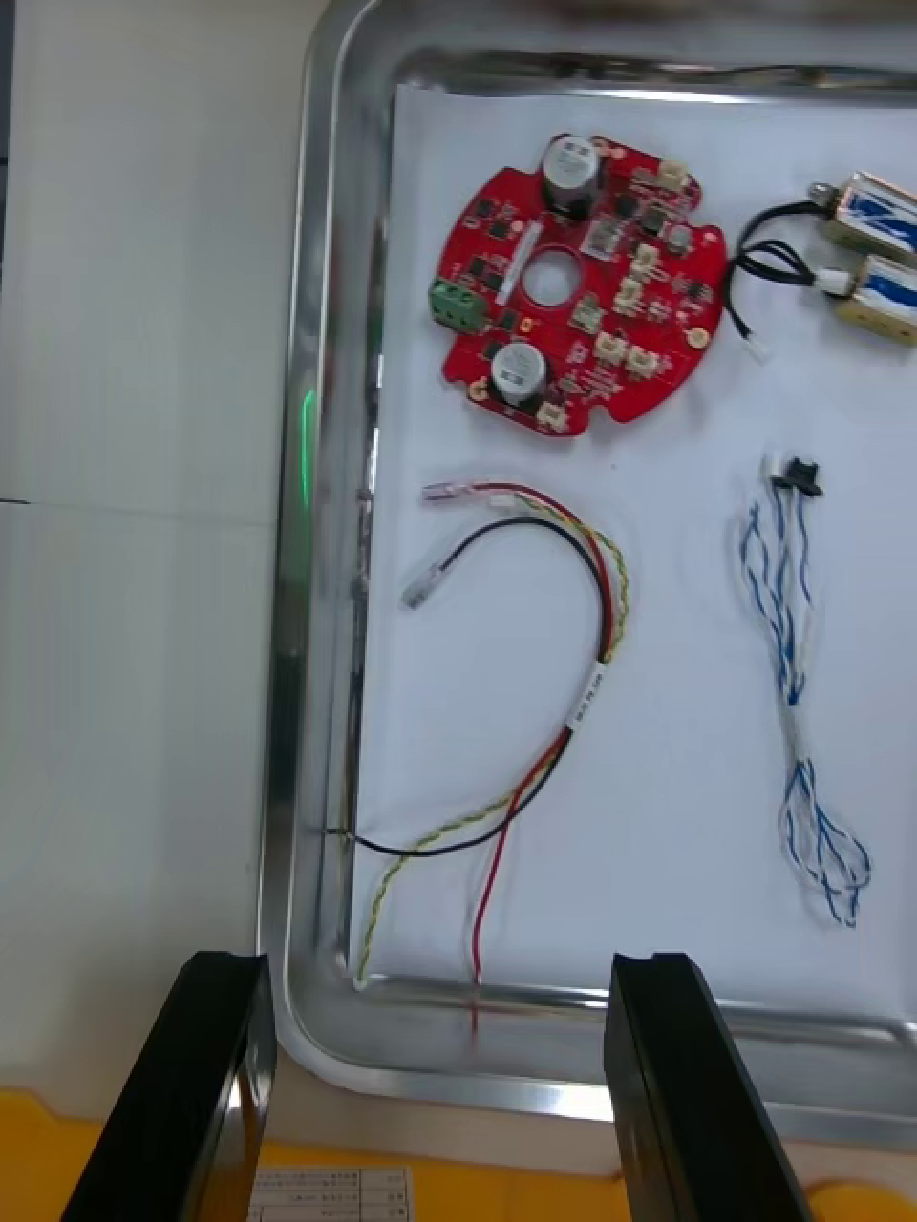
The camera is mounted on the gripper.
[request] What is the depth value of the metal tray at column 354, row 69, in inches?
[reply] 8.7 inches.
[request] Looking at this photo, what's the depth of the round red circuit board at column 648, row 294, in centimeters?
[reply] 22.9 centimeters.
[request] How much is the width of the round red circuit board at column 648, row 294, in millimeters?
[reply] 89 millimeters.
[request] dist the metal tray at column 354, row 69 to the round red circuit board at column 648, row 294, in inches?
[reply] 4.3 inches.
